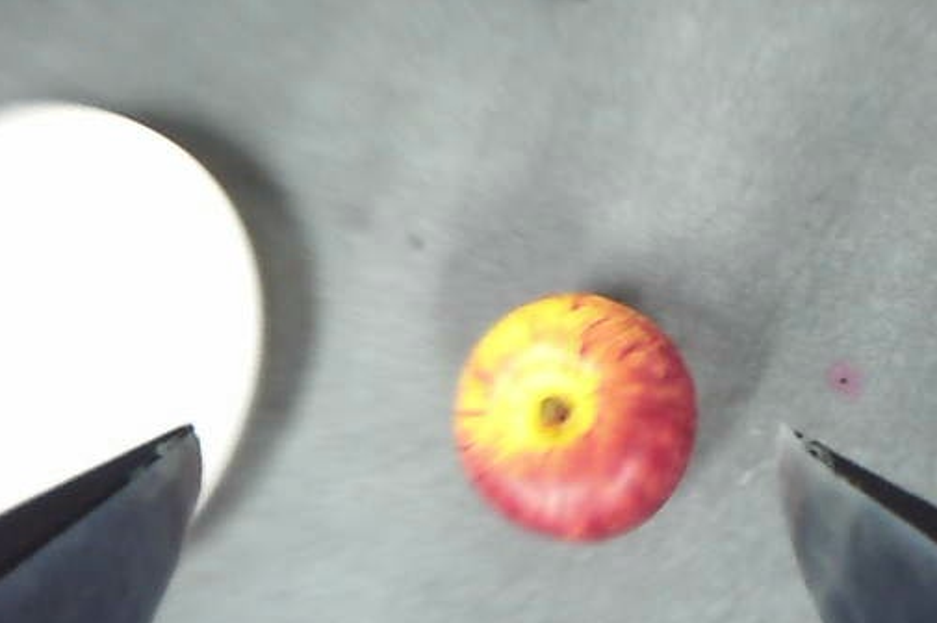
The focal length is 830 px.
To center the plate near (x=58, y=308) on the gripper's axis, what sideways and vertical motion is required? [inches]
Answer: Aligning the claw with the plate near (x=58, y=308) in gripper coordinates takes 7.1 in to the left and 2.3 in down.
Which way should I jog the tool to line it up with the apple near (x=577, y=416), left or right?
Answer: That's right.
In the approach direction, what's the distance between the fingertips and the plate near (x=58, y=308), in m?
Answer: Roughly 0.198 m ahead of the tips.
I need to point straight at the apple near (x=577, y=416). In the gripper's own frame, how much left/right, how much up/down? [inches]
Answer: Move 0.8 in to the right and 1.8 in down.
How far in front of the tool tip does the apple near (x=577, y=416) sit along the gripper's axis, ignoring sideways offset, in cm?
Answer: Still 8.8 cm.
